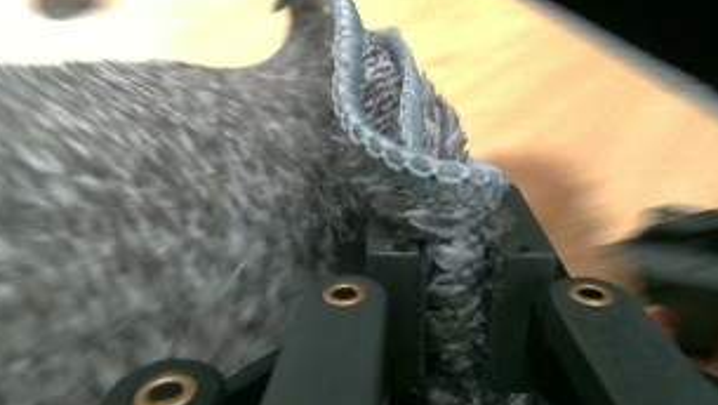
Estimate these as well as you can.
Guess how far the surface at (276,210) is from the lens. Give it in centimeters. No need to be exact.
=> about 10 cm
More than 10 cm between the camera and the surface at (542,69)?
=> yep
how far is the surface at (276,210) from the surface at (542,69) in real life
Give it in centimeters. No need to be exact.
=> about 29 cm
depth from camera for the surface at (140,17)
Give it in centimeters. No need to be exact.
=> about 34 cm
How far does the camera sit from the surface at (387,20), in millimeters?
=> about 359 mm
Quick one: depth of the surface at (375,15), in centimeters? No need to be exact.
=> about 36 cm
